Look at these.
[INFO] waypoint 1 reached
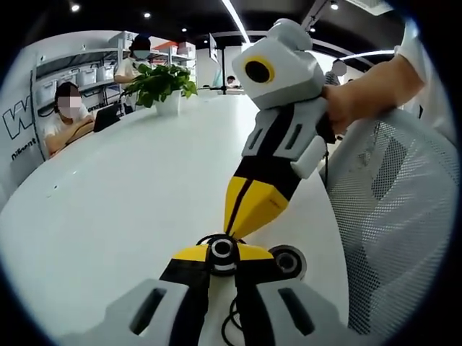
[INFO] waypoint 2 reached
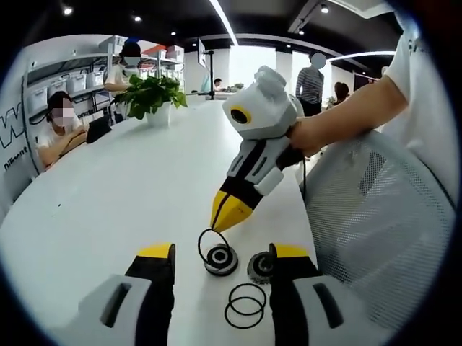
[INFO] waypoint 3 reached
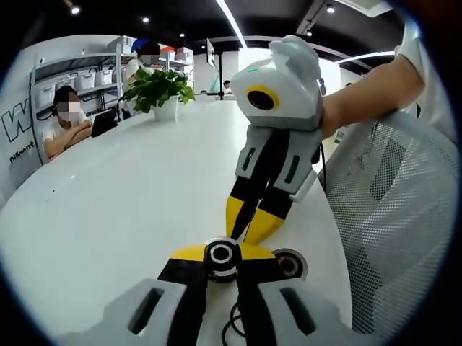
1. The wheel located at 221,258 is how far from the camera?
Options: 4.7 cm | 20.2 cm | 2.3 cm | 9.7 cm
9.7 cm
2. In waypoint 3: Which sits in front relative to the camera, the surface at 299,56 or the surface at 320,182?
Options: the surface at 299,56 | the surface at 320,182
the surface at 299,56
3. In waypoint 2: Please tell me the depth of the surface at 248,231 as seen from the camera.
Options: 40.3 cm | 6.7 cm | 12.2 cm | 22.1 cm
22.1 cm
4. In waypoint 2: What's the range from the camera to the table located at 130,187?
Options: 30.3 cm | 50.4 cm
30.3 cm
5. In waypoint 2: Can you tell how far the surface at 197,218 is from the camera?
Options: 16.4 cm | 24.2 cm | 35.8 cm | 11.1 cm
24.2 cm
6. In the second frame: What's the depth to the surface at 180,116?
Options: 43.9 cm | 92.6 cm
92.6 cm
